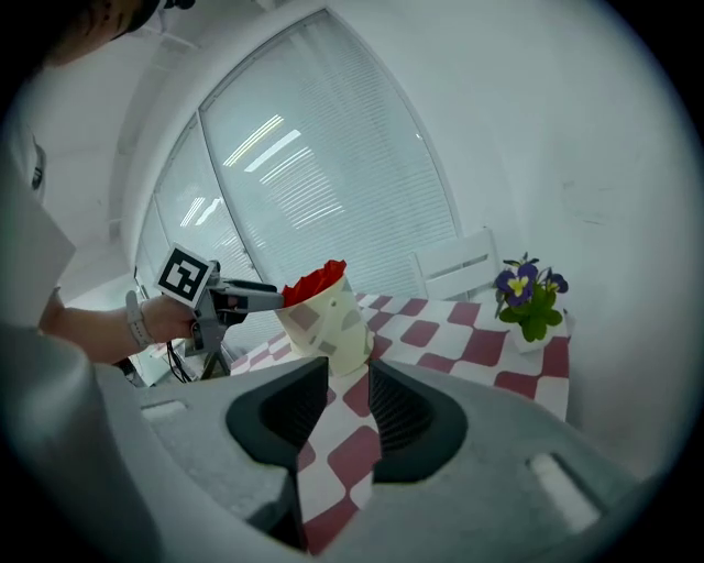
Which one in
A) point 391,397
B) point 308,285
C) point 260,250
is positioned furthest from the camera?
point 260,250

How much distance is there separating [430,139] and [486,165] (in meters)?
0.25

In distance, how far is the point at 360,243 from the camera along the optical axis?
759 mm

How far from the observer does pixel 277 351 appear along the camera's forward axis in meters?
0.53

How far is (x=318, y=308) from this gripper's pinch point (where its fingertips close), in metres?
0.19

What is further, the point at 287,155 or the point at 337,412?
the point at 287,155

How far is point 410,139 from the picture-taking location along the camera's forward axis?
1.789ft

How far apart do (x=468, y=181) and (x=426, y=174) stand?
0.17 metres

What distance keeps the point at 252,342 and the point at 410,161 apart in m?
1.61

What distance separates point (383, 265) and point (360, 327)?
47.2 centimetres

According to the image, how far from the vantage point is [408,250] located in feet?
2.35

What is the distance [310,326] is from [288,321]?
0.04 m

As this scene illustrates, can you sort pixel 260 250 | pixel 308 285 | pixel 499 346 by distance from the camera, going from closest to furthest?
pixel 499 346, pixel 308 285, pixel 260 250

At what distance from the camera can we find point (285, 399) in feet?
0.21

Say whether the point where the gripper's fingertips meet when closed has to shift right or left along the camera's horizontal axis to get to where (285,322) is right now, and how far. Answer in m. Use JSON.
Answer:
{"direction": "left", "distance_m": 0.117}

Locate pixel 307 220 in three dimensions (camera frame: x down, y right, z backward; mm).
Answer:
(-277, -209, -778)

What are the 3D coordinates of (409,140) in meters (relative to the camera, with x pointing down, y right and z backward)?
(-0.563, 0.245, -0.549)

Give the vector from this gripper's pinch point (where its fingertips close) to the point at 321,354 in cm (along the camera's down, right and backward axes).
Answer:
(9.9, -4.9, -20.0)

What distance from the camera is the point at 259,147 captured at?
2.253ft

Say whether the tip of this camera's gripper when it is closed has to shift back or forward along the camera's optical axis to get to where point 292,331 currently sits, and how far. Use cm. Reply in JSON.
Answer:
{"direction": "forward", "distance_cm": 19.9}

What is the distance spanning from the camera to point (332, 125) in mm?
589

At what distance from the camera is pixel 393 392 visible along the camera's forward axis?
0.252 ft

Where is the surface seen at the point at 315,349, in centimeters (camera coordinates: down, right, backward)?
(13.9, -6.8, -30.3)

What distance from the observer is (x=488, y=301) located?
652 millimetres

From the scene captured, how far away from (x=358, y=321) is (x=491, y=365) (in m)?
0.26

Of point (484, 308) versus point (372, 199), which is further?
point (372, 199)

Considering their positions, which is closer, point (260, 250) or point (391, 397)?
point (391, 397)
